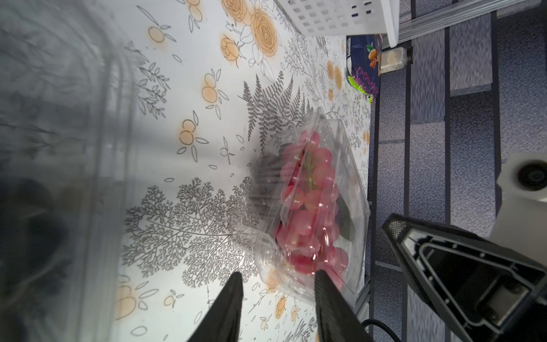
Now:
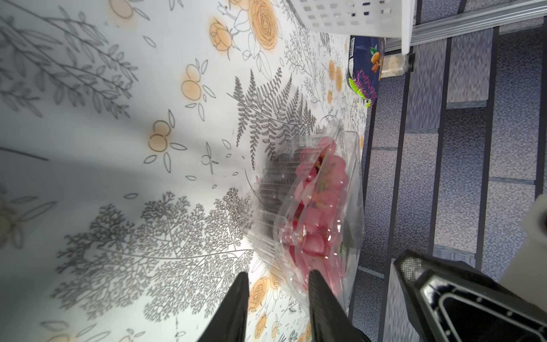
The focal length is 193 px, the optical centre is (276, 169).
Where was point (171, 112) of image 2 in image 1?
[195, 112]
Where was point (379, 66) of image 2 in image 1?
[377, 62]
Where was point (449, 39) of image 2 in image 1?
[446, 29]
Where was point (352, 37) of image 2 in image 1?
[348, 37]
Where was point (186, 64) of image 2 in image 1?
[204, 74]
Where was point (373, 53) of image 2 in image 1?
[370, 50]
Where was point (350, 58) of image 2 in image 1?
[348, 57]
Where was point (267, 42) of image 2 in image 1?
[269, 50]
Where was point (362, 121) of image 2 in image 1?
[366, 117]
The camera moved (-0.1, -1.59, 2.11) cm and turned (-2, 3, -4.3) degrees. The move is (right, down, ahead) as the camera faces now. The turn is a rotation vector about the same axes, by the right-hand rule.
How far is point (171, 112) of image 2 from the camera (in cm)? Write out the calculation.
Match in image 1: (195, 112)
Lens distortion: small
Corrected for the turn = (195, 112) rotated by (2, -3, 4.3) degrees = (187, 97)
Parallax in x = 187 - 171 = 16 px
Pixels from centre = 187 - 276 = -89 px
Depth = (focal length * move right - pixels from centre * move ahead) / parallax = (193 * (-0.1) - (-89) * 2.11) / 16 = (-19.3 - (-187.79)) / 16 = 168.49 / 16 = 10.5 cm
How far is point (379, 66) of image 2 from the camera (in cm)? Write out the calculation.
Match in image 1: (377, 62)
Lens distortion: small, but non-square pixels can throw off triangulation
Depth by eye: about 42.4 cm
